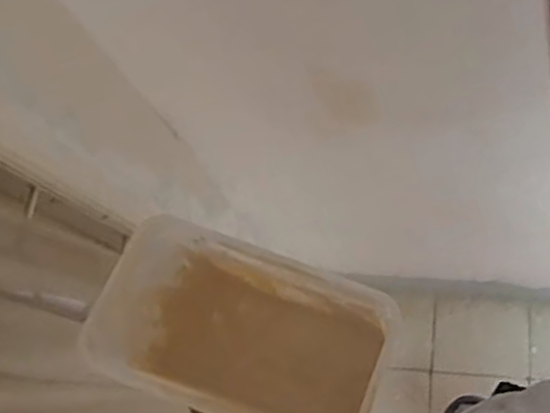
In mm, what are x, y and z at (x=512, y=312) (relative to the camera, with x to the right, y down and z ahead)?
(746, 333, 2031)

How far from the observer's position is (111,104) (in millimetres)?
858

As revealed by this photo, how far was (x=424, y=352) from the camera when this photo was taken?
2097 millimetres

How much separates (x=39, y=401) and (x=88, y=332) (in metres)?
0.207

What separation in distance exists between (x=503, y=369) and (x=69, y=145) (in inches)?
67.13

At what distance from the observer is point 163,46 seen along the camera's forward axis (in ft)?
2.807

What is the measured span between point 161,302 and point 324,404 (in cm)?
16.3

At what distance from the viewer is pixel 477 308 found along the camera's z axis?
6.766 ft

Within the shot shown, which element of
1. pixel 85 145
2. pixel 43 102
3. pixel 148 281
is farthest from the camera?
pixel 85 145

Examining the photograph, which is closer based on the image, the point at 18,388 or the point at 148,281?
the point at 148,281

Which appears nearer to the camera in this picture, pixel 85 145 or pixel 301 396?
pixel 301 396

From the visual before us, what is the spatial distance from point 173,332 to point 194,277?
48mm

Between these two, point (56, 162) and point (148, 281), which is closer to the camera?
point (148, 281)

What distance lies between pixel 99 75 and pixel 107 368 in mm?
438

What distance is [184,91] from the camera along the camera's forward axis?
0.958m

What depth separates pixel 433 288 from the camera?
2055 millimetres

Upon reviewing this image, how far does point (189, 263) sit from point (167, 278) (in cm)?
2.4

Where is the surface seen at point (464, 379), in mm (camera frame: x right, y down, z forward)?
(613, 552, 2118)

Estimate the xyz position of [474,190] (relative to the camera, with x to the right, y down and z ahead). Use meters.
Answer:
(0.435, -0.034, 1.409)

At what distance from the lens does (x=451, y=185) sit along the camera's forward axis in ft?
4.643

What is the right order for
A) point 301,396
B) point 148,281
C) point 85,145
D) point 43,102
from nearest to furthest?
point 148,281, point 301,396, point 43,102, point 85,145

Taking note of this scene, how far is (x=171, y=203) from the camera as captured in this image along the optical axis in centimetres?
104.3

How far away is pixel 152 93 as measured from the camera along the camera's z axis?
953mm
